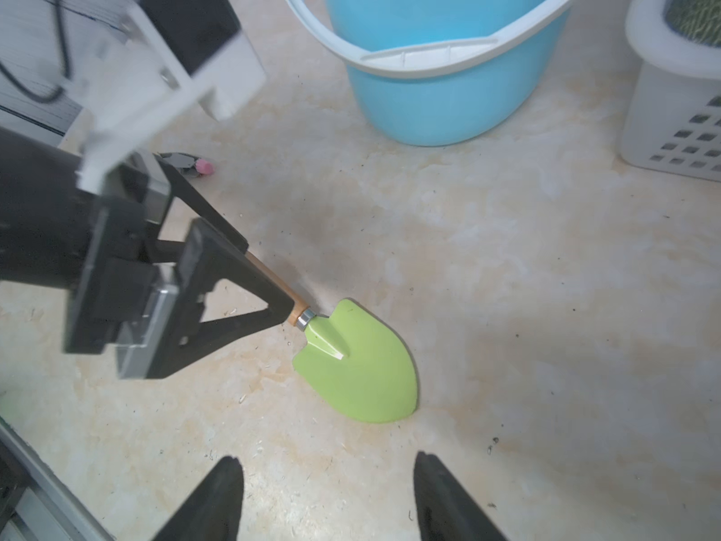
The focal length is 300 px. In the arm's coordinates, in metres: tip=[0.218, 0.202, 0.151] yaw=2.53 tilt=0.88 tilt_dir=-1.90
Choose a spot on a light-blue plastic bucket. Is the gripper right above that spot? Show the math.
Light-blue plastic bucket: pixel (447, 62)
Where the gripper would land: (391, 434)
Gap right in the picture ~ 0.060 m
Gap up in the picture ~ 0.193 m
Picture right, in the arm's axes = (cos(yaw), sin(yaw)) = (cos(2.53), sin(2.53)) = (-0.819, 0.574)
Picture up, in the arm's axes = (-sin(yaw), cos(yaw)) = (-0.574, -0.819)
Move = gap right * picture right + gap up * picture up = 0.060 * (-0.819, 0.574) + 0.193 * (-0.574, -0.819) = (-0.160, -0.124) m
Goal = tip + move = (0.218, 0.202) + (-0.160, -0.124) = (0.058, 0.078) m
Length of the move = sqrt((-0.160)**2 + (-0.124)**2) = 0.202 m
Lined up (within 0.02 m)? 0.202 >= 0.02, so no
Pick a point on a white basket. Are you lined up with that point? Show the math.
White basket: pixel (684, 89)
Where the gripper would land: (391, 434)
Gap right in the picture ~ 0.170 m
Gap up in the picture ~ 0.158 m
Picture right, in the arm's axes = (cos(yaw), sin(yaw)) = (cos(2.53), sin(2.53)) = (-0.819, 0.574)
Picture up, in the arm's axes = (-sin(yaw), cos(yaw)) = (-0.574, -0.819)
Move = gap right * picture right + gap up * picture up = 0.170 * (-0.819, 0.574) + 0.158 * (-0.574, -0.819) = (-0.230, -0.032) m
Goal = tip + move = (0.218, 0.202) + (-0.230, -0.032) = (-0.012, 0.170) m
Length of the move = sqrt((-0.230)**2 + (-0.032)**2) = 0.232 m
Lined up (within 0.02 m)? 0.232 >= 0.02, so no
